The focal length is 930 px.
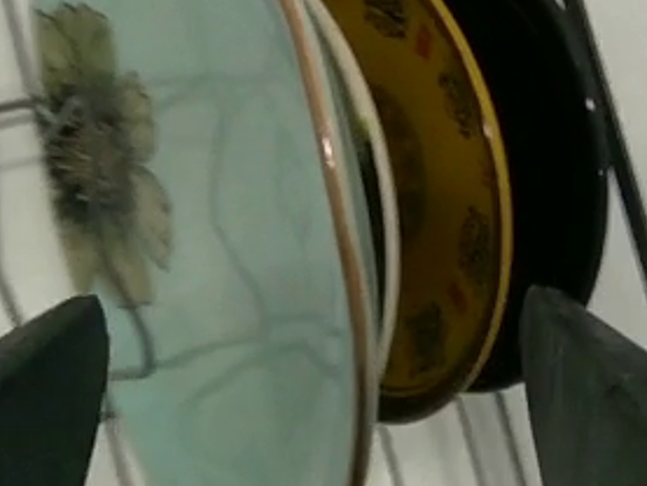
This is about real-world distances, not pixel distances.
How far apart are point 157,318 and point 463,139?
93 mm

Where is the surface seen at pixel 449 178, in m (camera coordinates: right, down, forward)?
(0.033, -0.017, 0.241)

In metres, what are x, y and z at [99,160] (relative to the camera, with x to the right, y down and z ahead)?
(-0.062, -0.023, 0.255)

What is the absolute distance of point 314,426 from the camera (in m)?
0.182

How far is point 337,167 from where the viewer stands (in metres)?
0.154

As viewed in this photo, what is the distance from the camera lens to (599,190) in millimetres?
228

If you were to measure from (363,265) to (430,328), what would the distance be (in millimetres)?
102

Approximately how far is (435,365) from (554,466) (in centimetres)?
12.3

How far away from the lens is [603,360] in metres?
0.111

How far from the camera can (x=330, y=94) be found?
0.513 ft

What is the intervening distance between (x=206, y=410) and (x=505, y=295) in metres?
0.080

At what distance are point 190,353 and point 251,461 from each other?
0.111 feet

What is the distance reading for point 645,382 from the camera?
0.103 m

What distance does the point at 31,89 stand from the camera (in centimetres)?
33.5

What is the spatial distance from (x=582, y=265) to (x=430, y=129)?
5.3 centimetres

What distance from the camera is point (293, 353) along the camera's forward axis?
18.4cm

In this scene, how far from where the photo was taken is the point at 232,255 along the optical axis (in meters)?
0.199

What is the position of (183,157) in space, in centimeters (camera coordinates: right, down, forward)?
(-3.2, -2.0, 21.1)
